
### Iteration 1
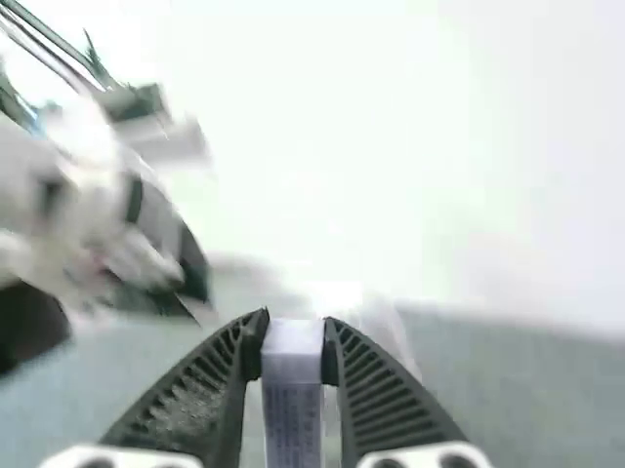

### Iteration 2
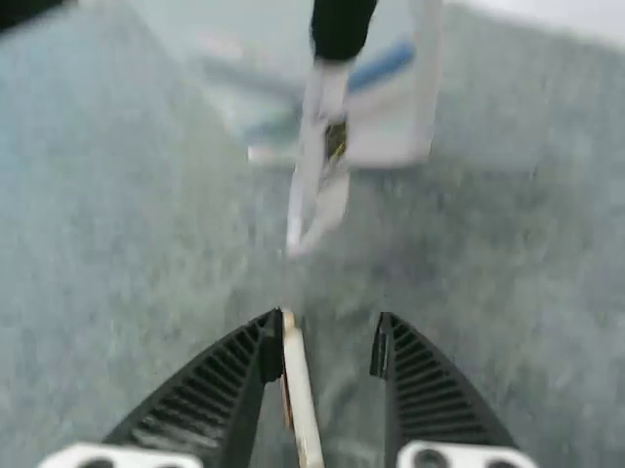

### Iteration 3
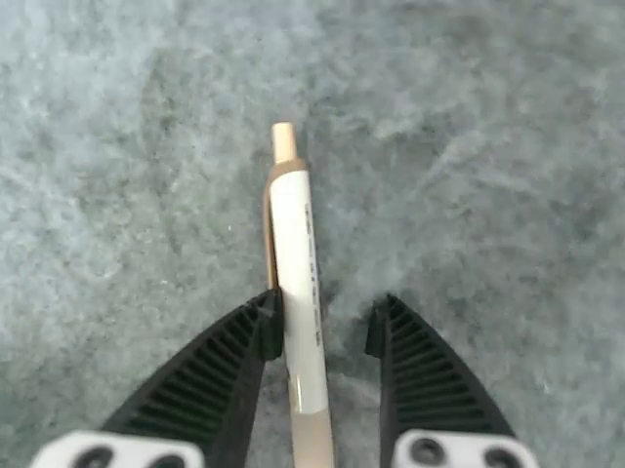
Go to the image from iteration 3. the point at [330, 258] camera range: 125 mm.
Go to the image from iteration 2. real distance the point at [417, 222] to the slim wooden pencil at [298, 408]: 140 mm.
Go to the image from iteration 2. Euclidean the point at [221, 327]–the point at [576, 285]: 198 mm.
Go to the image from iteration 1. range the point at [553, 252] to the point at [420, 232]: 146 mm.
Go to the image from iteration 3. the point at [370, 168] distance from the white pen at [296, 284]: 38 mm.
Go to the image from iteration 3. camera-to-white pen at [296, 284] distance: 119 mm.
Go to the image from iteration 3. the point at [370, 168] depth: 123 mm.
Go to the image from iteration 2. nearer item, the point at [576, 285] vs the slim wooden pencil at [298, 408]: The slim wooden pencil at [298, 408].
